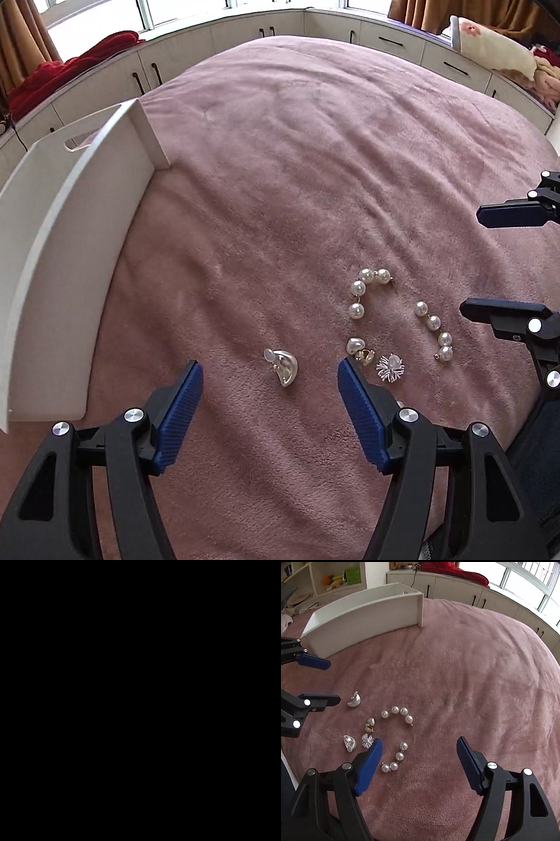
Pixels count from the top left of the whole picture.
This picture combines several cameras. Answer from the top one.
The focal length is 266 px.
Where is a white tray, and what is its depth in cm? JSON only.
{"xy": [49, 267], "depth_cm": 13.3}
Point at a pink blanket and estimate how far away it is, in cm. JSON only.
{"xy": [309, 171], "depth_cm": 23.7}
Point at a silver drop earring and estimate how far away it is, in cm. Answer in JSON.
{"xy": [285, 370], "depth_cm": 17.7}
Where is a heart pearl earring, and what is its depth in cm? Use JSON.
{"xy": [356, 345], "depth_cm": 17.7}
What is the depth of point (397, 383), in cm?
16.4
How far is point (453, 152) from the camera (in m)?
0.230
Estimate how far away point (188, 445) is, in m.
0.162
